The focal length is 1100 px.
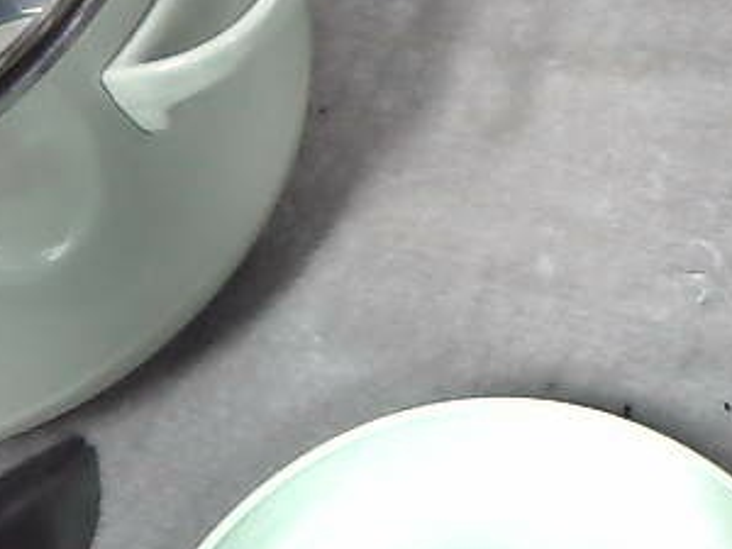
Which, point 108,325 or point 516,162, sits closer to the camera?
point 108,325

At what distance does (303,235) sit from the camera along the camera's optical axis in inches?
14.97

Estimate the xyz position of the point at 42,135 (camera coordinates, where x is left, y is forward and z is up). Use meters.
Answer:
(0.076, 0.268, 0.033)

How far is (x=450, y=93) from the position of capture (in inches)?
15.40

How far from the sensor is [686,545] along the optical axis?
295 mm

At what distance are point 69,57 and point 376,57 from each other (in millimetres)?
163

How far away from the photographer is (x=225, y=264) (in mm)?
345

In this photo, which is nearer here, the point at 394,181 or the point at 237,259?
the point at 237,259

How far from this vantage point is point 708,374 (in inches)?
12.73

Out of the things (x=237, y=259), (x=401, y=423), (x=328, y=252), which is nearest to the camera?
(x=401, y=423)

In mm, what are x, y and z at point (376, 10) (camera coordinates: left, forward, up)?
(-4, 417, 101)

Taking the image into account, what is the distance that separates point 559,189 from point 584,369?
65 mm

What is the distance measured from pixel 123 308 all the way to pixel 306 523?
8.0cm

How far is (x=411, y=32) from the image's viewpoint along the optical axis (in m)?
0.408

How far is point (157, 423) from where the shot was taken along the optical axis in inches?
14.27

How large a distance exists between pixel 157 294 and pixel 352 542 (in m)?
0.090

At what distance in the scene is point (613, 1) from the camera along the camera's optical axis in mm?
392

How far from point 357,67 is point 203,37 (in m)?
0.126

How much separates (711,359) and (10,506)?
0.255 m

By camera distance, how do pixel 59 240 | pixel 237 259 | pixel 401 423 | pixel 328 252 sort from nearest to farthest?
1. pixel 59 240
2. pixel 401 423
3. pixel 237 259
4. pixel 328 252

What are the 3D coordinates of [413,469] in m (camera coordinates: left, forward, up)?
(-0.014, 0.318, -0.055)

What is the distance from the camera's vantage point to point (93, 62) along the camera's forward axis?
0.880ft

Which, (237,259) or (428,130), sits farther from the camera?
(428,130)
